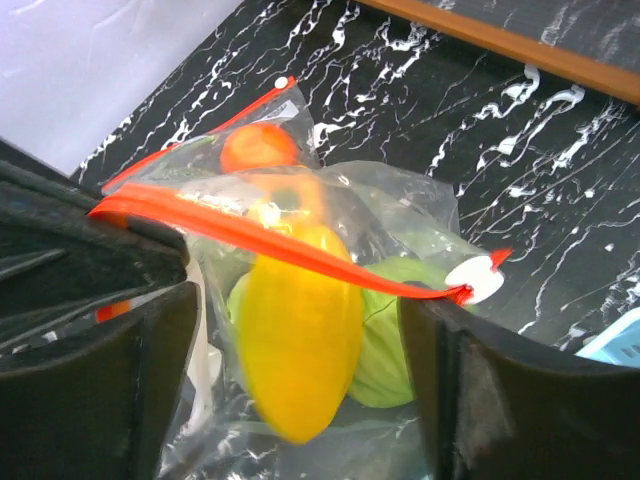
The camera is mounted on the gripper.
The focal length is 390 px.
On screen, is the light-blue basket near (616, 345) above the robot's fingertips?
no
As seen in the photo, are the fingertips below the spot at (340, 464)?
no
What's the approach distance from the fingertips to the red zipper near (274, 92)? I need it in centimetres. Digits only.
35.6
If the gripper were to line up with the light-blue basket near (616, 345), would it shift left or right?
right
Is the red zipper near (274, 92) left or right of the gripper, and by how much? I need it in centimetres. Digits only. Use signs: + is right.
-4.1
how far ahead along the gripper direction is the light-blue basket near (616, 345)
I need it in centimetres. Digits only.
1.3
